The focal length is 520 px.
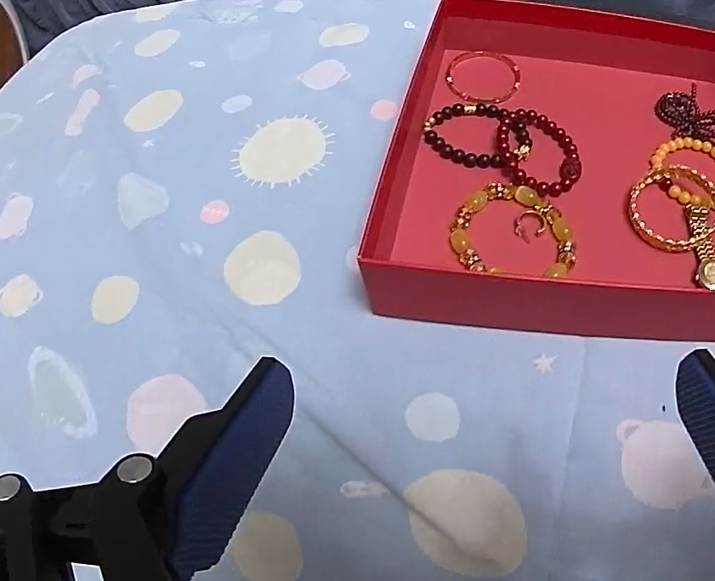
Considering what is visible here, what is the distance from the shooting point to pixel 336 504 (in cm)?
21.3

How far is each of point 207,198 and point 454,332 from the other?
17.6 centimetres

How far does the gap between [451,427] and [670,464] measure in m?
0.100

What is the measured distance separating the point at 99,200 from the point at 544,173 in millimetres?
299

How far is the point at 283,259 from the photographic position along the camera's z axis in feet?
0.936

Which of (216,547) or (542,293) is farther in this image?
(542,293)

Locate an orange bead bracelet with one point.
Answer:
(701, 168)

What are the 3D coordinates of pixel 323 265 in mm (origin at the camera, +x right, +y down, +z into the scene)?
(-18, -13, 280)

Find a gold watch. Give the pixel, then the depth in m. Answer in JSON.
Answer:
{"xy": [712, 266], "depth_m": 0.232}

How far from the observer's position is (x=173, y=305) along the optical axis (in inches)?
10.94

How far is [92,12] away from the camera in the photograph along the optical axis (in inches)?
34.37

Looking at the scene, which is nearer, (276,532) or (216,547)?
(216,547)

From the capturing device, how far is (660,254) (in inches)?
9.83

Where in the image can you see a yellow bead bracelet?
(514,236)

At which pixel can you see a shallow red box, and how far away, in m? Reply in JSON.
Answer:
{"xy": [599, 313], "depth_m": 0.213}

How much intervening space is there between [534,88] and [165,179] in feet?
0.875

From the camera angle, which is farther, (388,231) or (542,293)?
(388,231)

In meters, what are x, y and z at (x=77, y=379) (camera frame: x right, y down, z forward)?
(-0.158, 0.054, 0.261)

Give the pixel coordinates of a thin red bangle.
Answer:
(485, 75)

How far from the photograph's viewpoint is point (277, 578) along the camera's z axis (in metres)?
0.199

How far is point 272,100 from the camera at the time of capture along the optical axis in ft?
1.198

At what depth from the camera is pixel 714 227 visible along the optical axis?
0.236 meters
